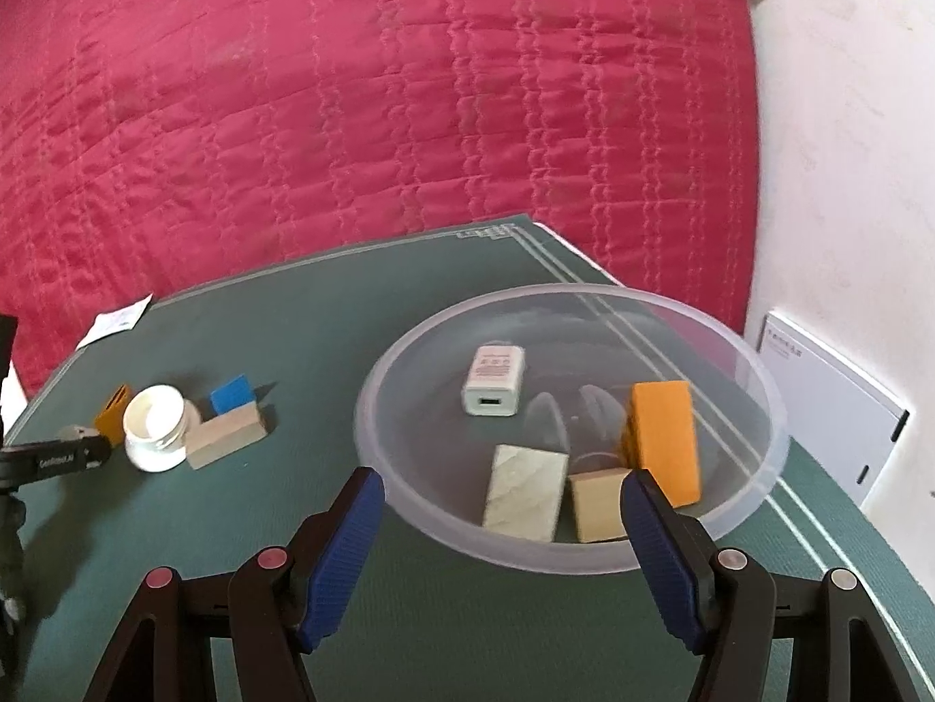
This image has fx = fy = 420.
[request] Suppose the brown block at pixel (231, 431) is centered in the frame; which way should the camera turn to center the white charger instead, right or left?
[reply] right
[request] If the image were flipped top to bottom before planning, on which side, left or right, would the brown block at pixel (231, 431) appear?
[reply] left
